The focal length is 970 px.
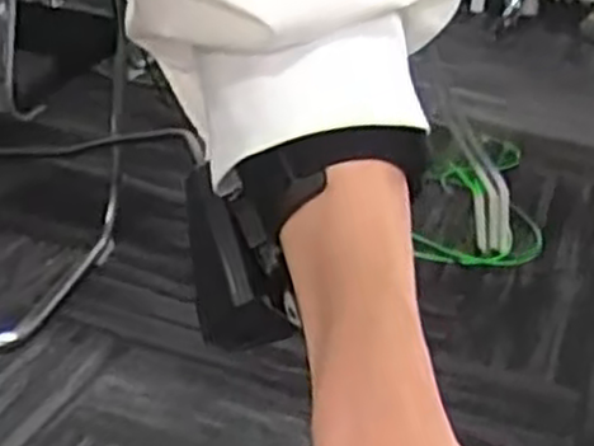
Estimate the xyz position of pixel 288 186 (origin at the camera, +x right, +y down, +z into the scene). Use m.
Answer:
(-0.003, -0.012, 0.315)

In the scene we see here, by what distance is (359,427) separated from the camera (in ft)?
0.90

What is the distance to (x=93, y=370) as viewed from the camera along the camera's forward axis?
1.56 metres

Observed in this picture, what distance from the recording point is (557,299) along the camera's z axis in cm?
201.8

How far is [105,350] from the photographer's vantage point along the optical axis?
1624 mm

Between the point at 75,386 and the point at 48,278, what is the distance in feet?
1.28

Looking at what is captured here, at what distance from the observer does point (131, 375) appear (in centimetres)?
155.0

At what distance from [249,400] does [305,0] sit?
1247 millimetres

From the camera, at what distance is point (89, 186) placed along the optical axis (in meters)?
2.02

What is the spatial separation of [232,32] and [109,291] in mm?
1552

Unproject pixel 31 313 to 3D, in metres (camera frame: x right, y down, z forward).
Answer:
(-0.478, 0.163, 1.738)

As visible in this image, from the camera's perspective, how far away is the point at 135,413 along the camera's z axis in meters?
1.48

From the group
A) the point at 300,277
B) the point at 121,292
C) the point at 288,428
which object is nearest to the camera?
the point at 300,277

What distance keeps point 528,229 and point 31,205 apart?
1.09m

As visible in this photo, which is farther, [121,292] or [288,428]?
[121,292]

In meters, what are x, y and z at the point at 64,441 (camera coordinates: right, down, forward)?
(-0.345, 0.324, 1.421)

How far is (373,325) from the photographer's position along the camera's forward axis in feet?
0.94

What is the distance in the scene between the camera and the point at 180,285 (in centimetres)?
185.8

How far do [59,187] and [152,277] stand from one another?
0.32 meters

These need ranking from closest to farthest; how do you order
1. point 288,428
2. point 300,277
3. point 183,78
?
point 300,277, point 183,78, point 288,428

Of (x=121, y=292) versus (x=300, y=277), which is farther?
(x=121, y=292)

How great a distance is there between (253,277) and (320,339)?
51 millimetres
